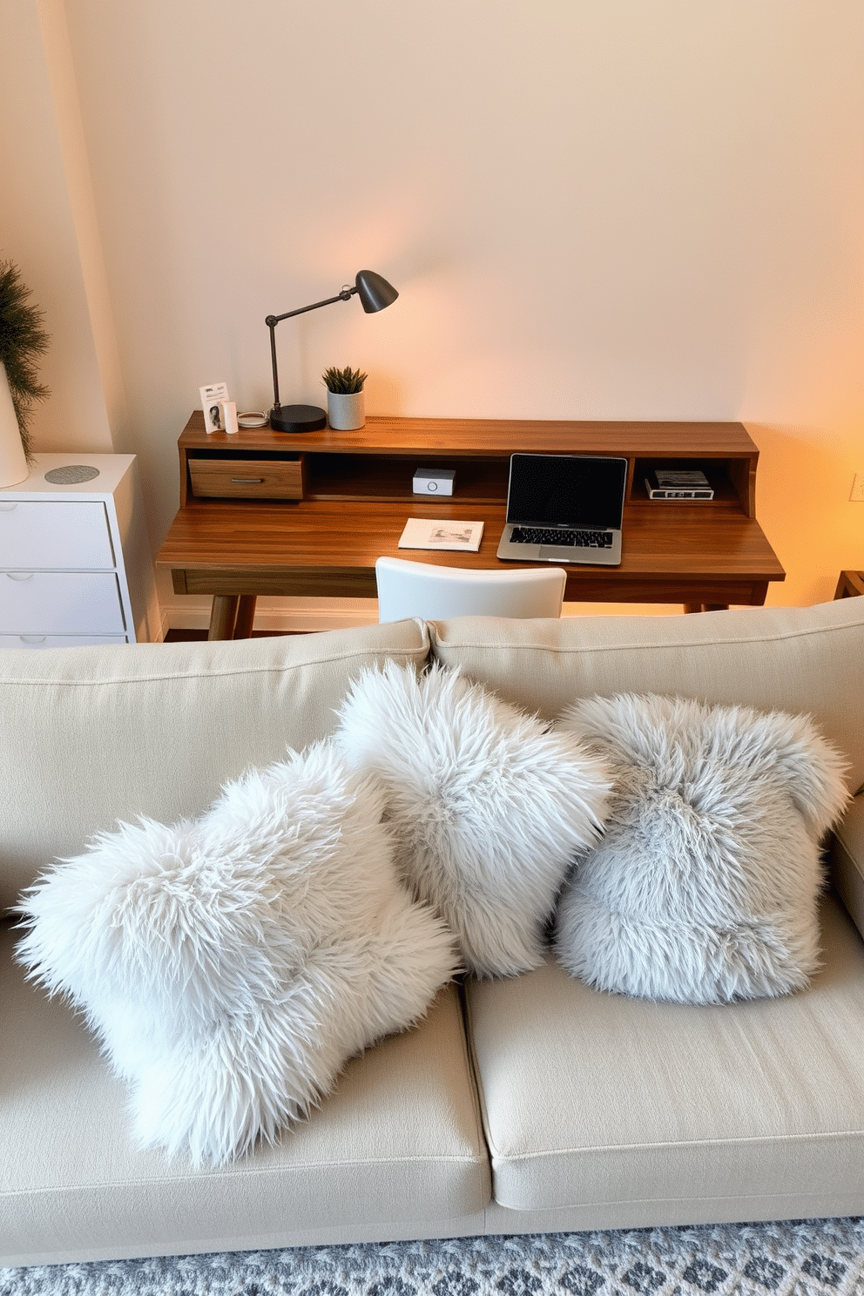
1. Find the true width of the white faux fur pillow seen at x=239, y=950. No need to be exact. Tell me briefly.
Somewhere near 0.5 m.
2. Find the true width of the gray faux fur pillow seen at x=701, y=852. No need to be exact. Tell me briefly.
Somewhere near 0.5 m.
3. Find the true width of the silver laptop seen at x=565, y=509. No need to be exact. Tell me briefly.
Somewhere near 0.3 m.
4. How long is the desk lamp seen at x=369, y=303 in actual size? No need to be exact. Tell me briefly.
About 0.4 m.
